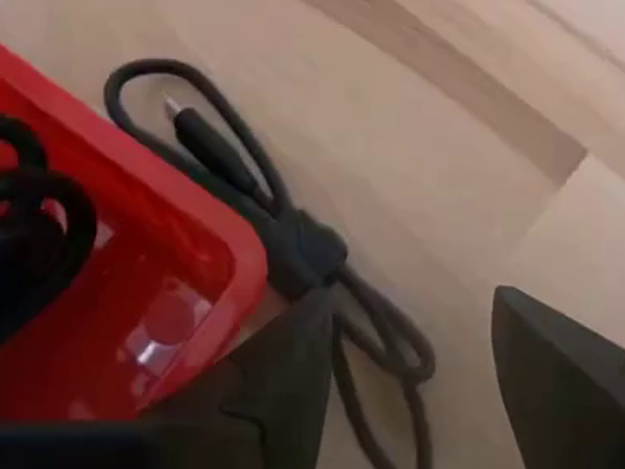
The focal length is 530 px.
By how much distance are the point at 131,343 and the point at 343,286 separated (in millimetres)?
53

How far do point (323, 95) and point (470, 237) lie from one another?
55 mm

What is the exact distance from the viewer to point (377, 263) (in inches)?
5.26

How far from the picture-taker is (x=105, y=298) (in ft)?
0.444

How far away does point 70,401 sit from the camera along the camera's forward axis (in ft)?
0.432

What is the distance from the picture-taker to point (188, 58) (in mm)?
149

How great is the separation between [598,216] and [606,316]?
2.6 cm

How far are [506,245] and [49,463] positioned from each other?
0.382 ft

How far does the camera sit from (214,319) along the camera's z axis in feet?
0.245

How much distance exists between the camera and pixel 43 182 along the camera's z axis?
0.320 ft

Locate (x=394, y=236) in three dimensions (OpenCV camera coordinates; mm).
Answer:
(21, 0, 135)

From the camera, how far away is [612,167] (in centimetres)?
13.3

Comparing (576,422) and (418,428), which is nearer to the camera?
(576,422)

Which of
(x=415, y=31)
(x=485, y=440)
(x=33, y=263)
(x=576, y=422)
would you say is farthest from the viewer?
(x=415, y=31)

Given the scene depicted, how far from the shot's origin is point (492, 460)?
122 mm

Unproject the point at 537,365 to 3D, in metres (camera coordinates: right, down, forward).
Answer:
(0.036, 0.021, 0.082)

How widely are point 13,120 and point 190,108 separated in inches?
1.95

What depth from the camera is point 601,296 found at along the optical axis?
0.417 feet

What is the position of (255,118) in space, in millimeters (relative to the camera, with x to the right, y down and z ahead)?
(-15, -31, 144)

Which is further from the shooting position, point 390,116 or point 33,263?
point 390,116

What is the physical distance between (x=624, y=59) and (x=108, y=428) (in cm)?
15.7

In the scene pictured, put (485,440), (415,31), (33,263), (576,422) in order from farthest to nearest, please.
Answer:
(415,31)
(485,440)
(33,263)
(576,422)

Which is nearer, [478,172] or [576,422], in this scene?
[576,422]
